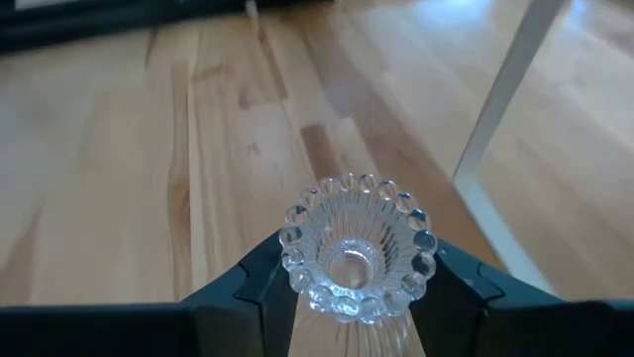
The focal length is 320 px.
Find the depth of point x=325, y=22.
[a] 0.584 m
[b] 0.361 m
[b]

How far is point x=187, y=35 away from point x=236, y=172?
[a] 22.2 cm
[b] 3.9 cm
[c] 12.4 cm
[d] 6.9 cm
[a]

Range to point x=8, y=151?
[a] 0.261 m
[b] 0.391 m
[a]

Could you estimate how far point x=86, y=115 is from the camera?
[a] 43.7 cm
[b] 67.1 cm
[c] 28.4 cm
[c]

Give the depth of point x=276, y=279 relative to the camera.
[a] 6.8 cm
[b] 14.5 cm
[a]

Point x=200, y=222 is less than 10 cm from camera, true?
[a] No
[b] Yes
[a]

